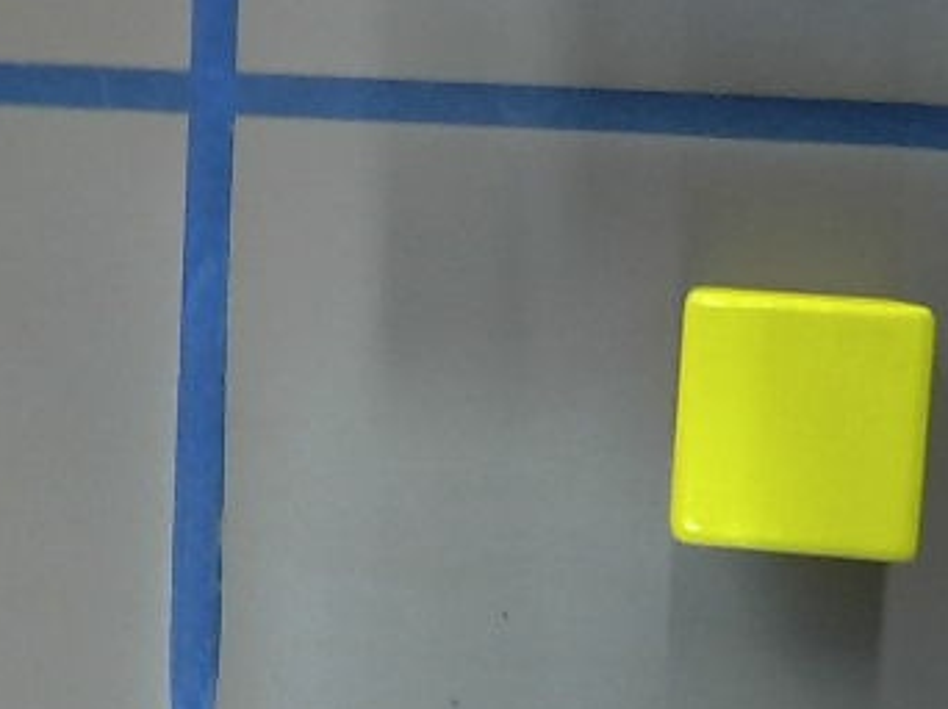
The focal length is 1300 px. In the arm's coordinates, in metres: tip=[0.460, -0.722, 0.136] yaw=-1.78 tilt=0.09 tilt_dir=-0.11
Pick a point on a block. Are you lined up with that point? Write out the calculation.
Block: pixel (802, 389)
Where the gripper would land: (718, 482)
Gap right in the picture ~ 0.017 m
Gap up in the picture ~ 0.019 m
Picture right, in the arm's axes = (cos(yaw), sin(yaw)) = (cos(-1.78), sin(-1.78)) = (-0.208, -0.978)
Picture up, in the arm's axes = (-sin(yaw), cos(yaw)) = (0.978, -0.208)
Move = gap right * picture right + gap up * picture up = 0.017 * (-0.208, -0.978) + 0.019 * (0.978, -0.208) = (0.015, -0.021) m
Target = tip + move = (0.460, -0.722) + (0.015, -0.021) = (0.475, -0.743) m
Distance to move = sqrt(0.015**2 + (-0.021)**2) = 0.026 m
Lined up (within 0.02 m)? 0.026 >= 0.02, so no
